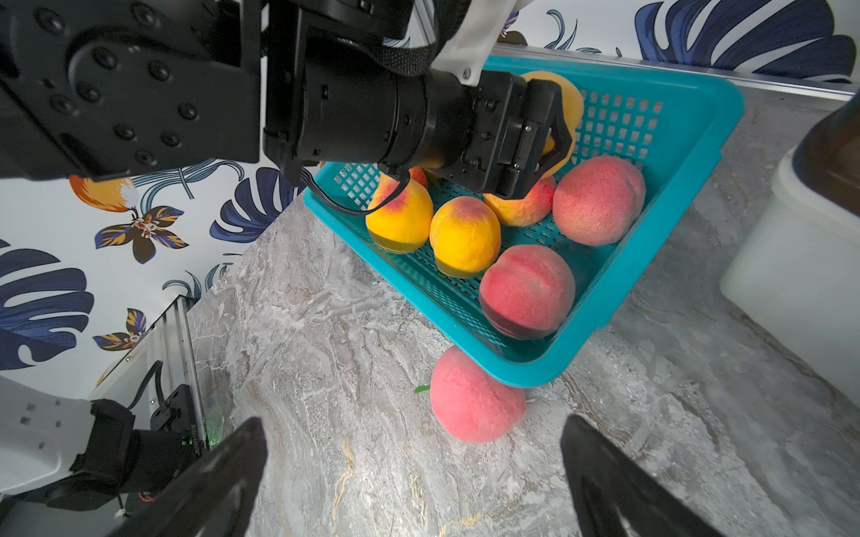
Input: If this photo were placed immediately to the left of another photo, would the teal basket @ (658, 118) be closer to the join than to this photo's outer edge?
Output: yes
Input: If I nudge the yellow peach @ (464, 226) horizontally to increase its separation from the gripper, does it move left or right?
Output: right
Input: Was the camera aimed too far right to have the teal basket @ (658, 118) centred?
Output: no
